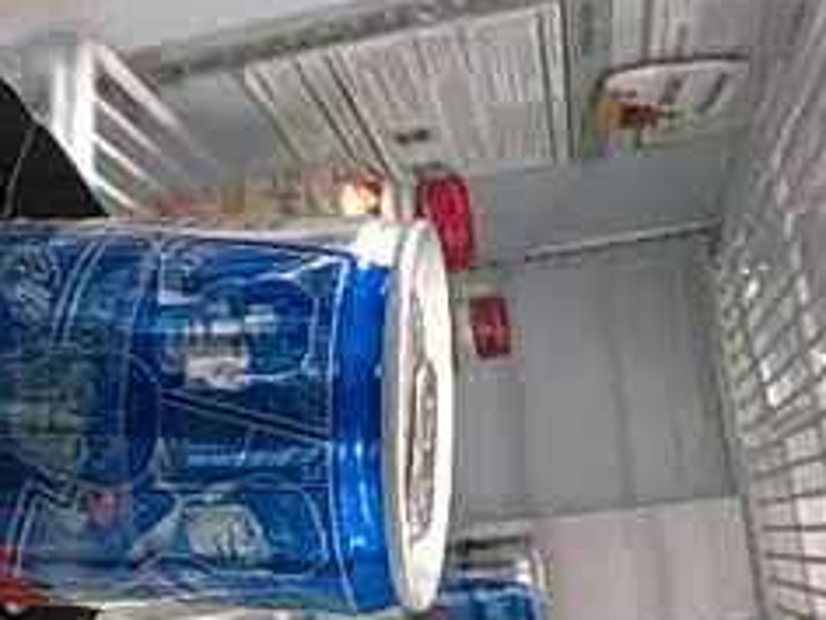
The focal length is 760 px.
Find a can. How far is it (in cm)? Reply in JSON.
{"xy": [131, 404], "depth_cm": 9.7}
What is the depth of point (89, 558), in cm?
10.3
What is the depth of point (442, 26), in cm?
31.4
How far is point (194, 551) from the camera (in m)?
0.100
